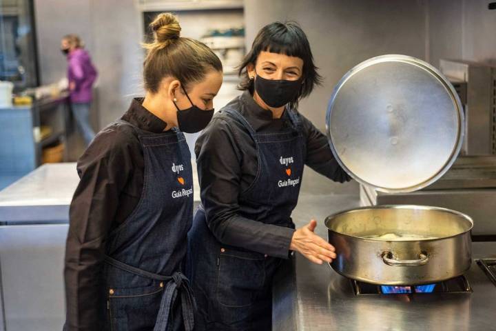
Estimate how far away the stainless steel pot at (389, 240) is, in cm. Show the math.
Endpoints: (328, 241), (471, 241)
True span ≈ 30.9 cm
Span in the image = 471 - 328 = 143 px
Focal length ≈ 630 px
Depth = focal length * true span / span in the image = 630 * 30.9 / 143 = 136.1 cm
